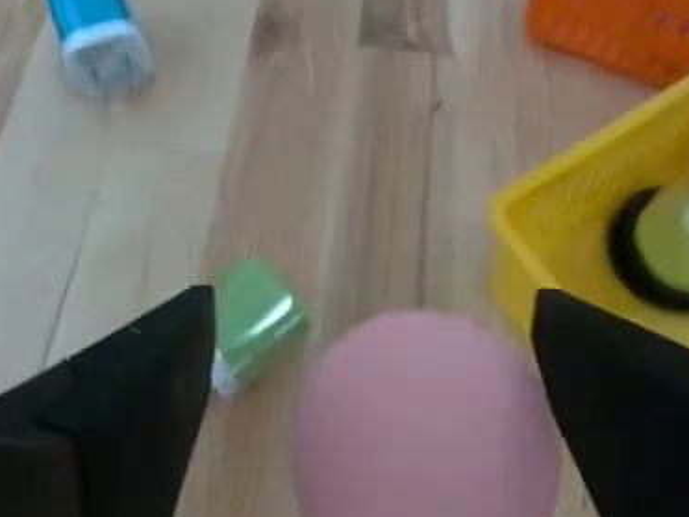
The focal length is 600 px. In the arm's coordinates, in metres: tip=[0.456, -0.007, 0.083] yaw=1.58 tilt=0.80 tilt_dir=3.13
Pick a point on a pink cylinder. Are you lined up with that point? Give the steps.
Pink cylinder: at (426, 451)
Spot straight below the gripper: (346, 394)
Gap right in the picture: about 0.005 m
Gap up in the picture: about -0.023 m
Picture right, in the arm's axes = (cos(yaw), sin(yaw)) = (cos(1.58), sin(1.58)) = (-0.009, 1.000)
Picture up, in the arm's axes = (-sin(yaw), cos(yaw)) = (-1.000, -0.009)
Move = gap right * picture right + gap up * picture up = 0.005 * (-0.009, 1.000) + (-0.023) * (-1.000, -0.009) = (0.023, 0.005) m
Target = tip + move = (0.456, -0.007) + (0.023, 0.005) = (0.479, -0.002) m
Distance to move = sqrt(0.023^2 + 0.005^2) = 0.024 m
Lined up (within 0.02 m)? 0.024 >= 0.02, so no
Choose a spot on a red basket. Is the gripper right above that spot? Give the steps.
Red basket: at (617, 12)
Spot straight below the gripper: (346, 394)
Gap right in the picture: about 0.096 m
Gap up in the picture: about 0.127 m
Picture right, in the arm's axes = (cos(yaw), sin(yaw)) = (cos(1.58), sin(1.58)) = (-0.009, 1.000)
Picture up, in the arm's axes = (-sin(yaw), cos(yaw)) = (-1.000, -0.009)
Move = gap right * picture right + gap up * picture up = 0.096 * (-0.009, 1.000) + 0.127 * (-1.000, -0.009) = (-0.128, 0.095) m
Target = tip + move = (0.456, -0.007) + (-0.128, 0.095) = (0.328, 0.088) m
Distance to move = sqrt((-0.128)^2 + 0.095^2) = 0.159 m
Lined up (within 0.02 m)? 0.159 >= 0.02, so no
